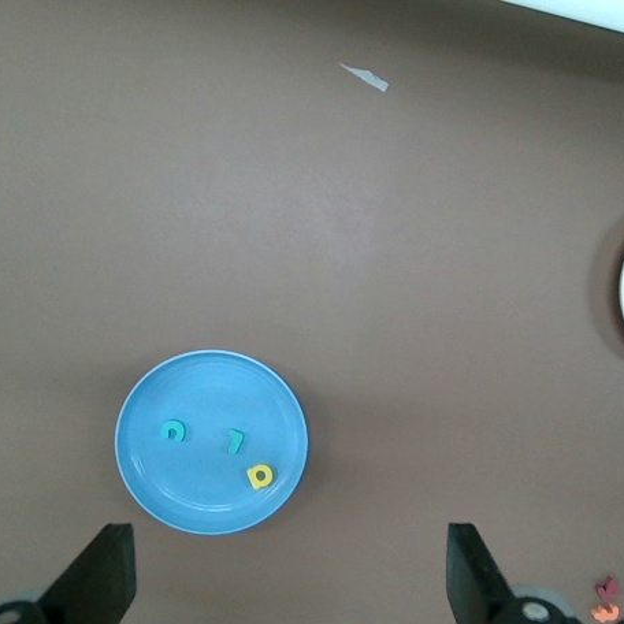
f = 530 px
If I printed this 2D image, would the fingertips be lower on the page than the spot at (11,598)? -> No.
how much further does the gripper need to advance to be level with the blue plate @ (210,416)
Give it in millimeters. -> 402 mm.
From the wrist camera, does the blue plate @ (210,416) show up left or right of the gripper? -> That's left.
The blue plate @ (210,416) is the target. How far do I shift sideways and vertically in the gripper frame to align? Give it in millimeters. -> Move the gripper 115 mm left and 62 mm down.
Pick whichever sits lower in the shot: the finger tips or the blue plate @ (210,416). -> The finger tips are lower in the shot.
